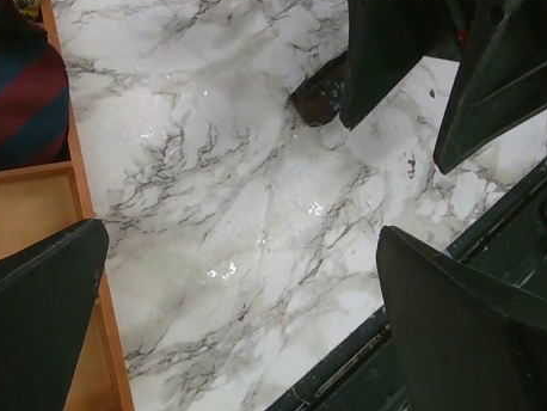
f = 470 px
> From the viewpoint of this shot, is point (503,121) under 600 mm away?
Yes.
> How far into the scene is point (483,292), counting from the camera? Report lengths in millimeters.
About 92 mm.
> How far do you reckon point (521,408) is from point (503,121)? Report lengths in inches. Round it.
About 8 in.
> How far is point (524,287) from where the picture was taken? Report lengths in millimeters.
About 525 mm.
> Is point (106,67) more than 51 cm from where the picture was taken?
No.
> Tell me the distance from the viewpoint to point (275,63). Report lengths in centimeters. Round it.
About 39 cm.
